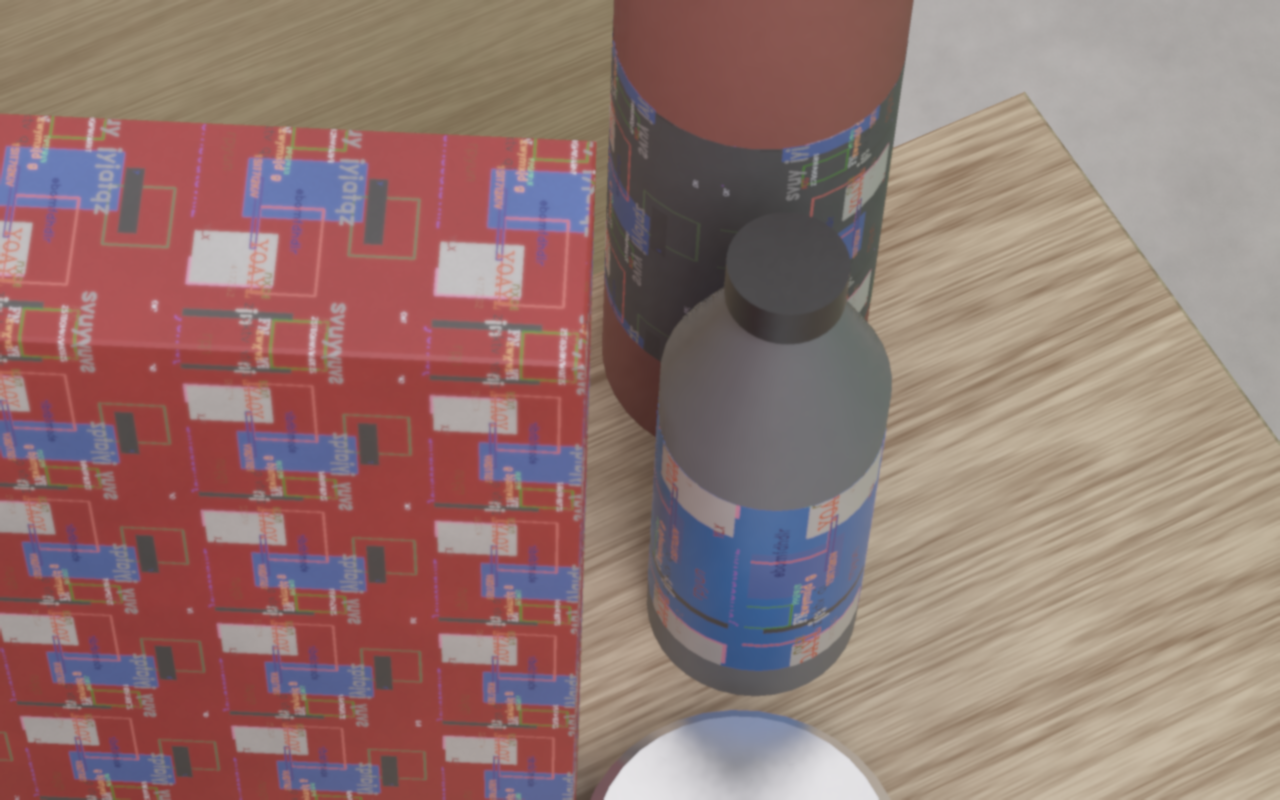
Input: What's the z-distance of the spot at (607, 23) from the camera? A rough figure will do.
Output: about 147 cm
Input: How far do you reckon the spot at (1020, 744) is from the bottle at (766, 465)? A rough figure will do.
Output: about 14 cm
Input: Guess how far the spot at (857, 441) is from the lens. A rough figure will do.
Output: about 93 cm
Input: What's the distance between the spot at (857, 441) and the spot at (302, 24)? A rough figure will do.
Output: about 50 cm
Input: the depth at the bottle at (766, 465)? A rough figure will do.
Output: about 92 cm
